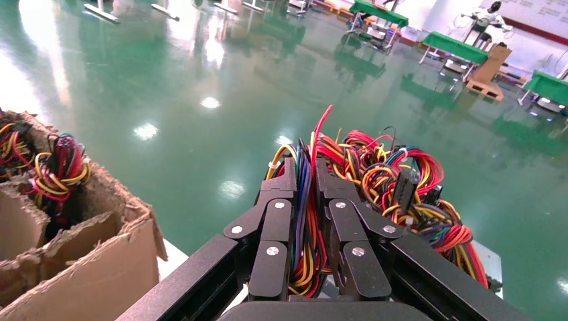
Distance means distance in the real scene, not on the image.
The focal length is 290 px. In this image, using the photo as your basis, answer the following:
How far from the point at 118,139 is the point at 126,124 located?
0.511ft

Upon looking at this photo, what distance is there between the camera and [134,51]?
254.6cm

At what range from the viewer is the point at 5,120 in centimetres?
33.6

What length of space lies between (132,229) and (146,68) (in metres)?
2.468

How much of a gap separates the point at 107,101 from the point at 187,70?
790 millimetres

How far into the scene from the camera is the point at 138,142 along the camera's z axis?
5.575 feet

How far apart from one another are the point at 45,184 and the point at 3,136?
97mm

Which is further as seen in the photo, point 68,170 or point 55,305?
point 68,170

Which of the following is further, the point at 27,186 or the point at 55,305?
the point at 27,186

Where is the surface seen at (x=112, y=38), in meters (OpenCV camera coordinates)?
(-1.584, -1.150, 2.650)

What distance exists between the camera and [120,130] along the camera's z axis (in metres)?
1.742

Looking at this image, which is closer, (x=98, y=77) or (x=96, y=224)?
(x=96, y=224)

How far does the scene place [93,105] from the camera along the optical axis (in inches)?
72.85

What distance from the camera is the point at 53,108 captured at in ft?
5.683

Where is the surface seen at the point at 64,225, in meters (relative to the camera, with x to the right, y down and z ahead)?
(-0.255, 0.072, 0.334)

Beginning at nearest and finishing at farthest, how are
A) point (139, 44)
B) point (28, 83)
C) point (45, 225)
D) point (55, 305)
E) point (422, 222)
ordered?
point (422, 222) < point (55, 305) < point (45, 225) < point (28, 83) < point (139, 44)

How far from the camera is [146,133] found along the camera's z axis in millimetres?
1770

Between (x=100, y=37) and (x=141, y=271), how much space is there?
302.1 cm

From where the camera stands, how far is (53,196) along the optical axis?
0.975ft

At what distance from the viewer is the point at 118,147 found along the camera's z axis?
5.347 ft

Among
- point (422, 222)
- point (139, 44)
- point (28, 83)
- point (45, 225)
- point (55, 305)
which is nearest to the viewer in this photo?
point (422, 222)

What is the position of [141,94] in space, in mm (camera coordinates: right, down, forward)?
(-1028, -494, 2072)

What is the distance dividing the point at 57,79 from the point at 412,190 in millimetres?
2469
